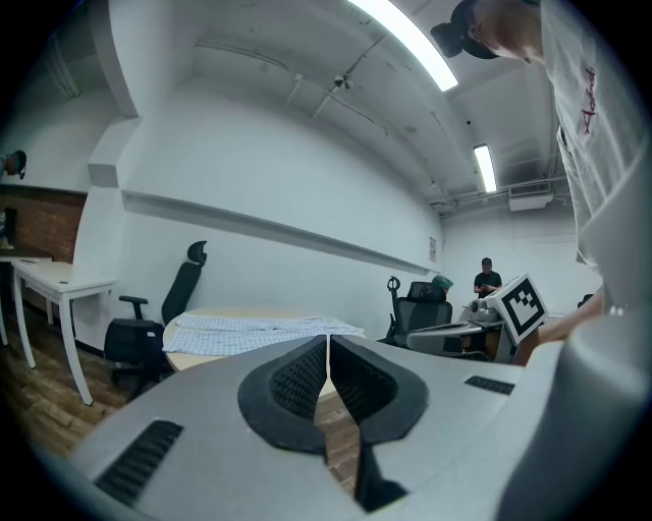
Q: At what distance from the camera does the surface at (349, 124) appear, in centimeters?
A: 182.7
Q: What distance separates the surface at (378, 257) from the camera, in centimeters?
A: 237.7
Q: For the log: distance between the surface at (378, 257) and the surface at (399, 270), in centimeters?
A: 64.1
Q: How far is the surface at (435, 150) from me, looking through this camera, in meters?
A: 2.050
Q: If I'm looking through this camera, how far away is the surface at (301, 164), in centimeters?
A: 157.5
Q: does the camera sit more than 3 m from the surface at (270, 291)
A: no
